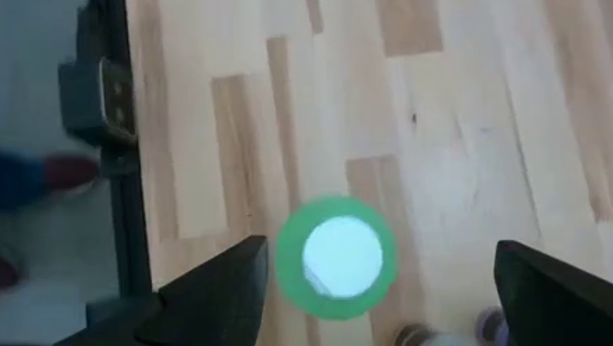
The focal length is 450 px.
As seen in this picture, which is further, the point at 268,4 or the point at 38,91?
the point at 38,91

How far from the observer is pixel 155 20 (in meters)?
0.34

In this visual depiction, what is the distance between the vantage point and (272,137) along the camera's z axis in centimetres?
32.8

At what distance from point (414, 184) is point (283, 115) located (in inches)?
4.22

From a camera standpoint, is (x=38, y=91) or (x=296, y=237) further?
(x=38, y=91)

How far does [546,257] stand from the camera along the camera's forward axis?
3.54 inches

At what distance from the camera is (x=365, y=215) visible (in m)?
0.18

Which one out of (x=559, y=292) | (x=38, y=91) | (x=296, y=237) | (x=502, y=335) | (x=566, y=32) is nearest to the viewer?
(x=559, y=292)

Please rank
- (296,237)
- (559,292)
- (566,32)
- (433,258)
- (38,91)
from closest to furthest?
(559,292)
(296,237)
(433,258)
(566,32)
(38,91)

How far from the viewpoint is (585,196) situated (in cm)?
31.9

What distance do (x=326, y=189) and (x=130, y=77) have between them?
15.8 cm

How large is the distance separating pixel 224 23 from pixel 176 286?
297 mm

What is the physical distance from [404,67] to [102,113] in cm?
20.8

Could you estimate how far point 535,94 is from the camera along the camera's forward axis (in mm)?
334

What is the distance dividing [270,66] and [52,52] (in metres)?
1.05

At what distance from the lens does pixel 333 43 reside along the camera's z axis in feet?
1.12

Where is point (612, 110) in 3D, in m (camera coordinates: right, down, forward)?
(0.237, -0.048, 0.331)

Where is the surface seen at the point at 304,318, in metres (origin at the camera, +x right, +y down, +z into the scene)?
(-0.001, 0.099, 0.305)

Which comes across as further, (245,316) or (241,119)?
(241,119)

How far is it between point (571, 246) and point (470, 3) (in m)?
0.20

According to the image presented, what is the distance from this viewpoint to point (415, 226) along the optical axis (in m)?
0.32

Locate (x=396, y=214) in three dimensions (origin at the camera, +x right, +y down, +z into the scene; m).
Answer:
(0.064, 0.029, 0.318)

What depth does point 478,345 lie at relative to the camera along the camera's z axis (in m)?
0.30
